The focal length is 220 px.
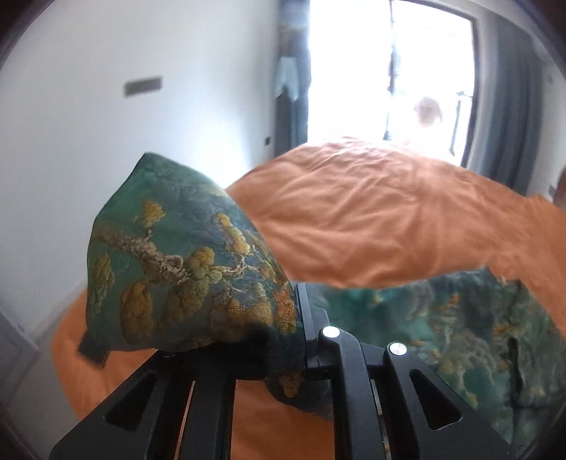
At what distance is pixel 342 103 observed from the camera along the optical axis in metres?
2.16

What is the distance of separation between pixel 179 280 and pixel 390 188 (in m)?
0.73

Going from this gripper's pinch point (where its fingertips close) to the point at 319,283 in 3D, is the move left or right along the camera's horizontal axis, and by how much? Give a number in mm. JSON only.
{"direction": "right", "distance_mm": 55}

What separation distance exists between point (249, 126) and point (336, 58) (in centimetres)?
142.8

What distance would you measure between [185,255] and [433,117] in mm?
2831

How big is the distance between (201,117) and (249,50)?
0.82m

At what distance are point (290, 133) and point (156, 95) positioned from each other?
1.51 metres

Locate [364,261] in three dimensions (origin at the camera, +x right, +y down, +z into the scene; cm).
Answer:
(15.1, 4.8, 36.9)

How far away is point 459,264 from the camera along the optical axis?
36.3cm

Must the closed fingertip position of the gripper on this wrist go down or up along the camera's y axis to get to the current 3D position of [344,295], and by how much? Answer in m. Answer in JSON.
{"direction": "down", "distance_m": 0.050}

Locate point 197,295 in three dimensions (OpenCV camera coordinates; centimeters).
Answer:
(-2.5, 1.8, 6.0)

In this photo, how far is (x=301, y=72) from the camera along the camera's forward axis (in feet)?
5.94

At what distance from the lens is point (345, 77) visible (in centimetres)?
197.1

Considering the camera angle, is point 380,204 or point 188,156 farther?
point 188,156

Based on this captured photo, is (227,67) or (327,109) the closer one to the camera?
(227,67)

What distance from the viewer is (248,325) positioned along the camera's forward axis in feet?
0.20

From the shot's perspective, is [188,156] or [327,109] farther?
[327,109]

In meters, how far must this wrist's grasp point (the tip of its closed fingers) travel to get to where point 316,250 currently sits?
0.27

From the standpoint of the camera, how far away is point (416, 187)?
67.1 centimetres

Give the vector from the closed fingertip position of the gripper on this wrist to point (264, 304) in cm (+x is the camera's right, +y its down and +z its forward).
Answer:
(-0.5, -1.2, -6.1)

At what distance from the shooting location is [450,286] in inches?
11.42

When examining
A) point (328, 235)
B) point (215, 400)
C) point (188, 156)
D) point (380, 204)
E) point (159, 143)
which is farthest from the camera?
point (188, 156)

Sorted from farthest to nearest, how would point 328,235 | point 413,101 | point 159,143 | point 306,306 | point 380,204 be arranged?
1. point 413,101
2. point 159,143
3. point 380,204
4. point 328,235
5. point 306,306

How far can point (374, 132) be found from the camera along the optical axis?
7.025 feet

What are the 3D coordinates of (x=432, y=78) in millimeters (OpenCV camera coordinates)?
(1740, -1808, 1536)

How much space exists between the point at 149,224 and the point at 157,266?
17mm

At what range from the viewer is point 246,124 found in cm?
181.3
